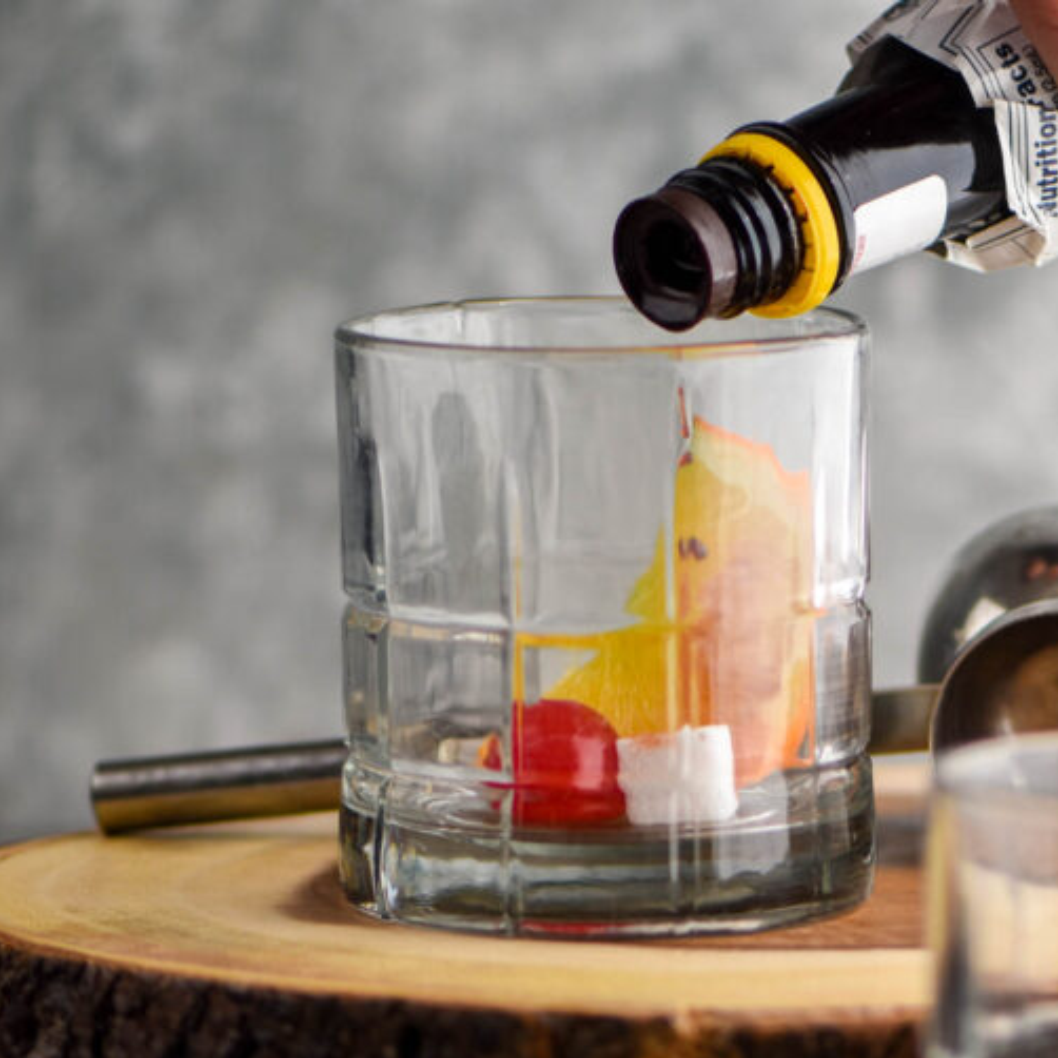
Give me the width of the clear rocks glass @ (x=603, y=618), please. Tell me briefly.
Close to 8.7 cm.

